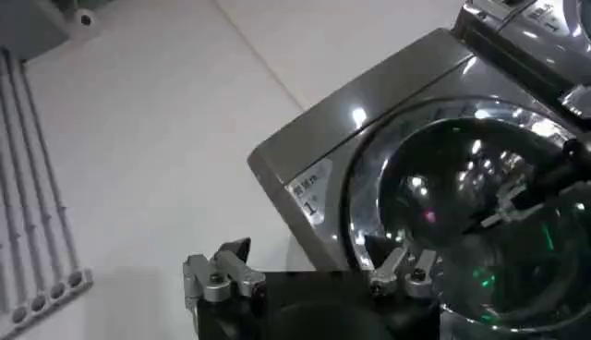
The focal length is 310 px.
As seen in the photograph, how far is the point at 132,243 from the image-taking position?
4.701ft

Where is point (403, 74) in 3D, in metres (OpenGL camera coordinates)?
(0.291, 0.255, -0.806)

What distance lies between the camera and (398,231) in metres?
0.654

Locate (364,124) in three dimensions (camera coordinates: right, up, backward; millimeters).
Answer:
(173, 112, -744)

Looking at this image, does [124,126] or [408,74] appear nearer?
[408,74]

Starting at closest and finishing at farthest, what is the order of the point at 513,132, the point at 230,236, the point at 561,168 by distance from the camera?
the point at 561,168 → the point at 513,132 → the point at 230,236

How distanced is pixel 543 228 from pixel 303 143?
0.537m

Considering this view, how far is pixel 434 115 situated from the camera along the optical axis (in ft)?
2.305

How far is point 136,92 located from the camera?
5.917 ft

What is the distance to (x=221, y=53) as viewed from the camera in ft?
6.063

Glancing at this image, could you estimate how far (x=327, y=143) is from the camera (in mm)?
725

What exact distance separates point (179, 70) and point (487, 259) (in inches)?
70.87

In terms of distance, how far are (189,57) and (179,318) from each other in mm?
1449

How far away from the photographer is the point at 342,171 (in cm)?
69.6

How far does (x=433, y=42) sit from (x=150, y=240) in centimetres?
139.0

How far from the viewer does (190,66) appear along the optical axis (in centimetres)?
183.6

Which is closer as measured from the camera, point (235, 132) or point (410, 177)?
point (410, 177)

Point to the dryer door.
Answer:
[462,203]
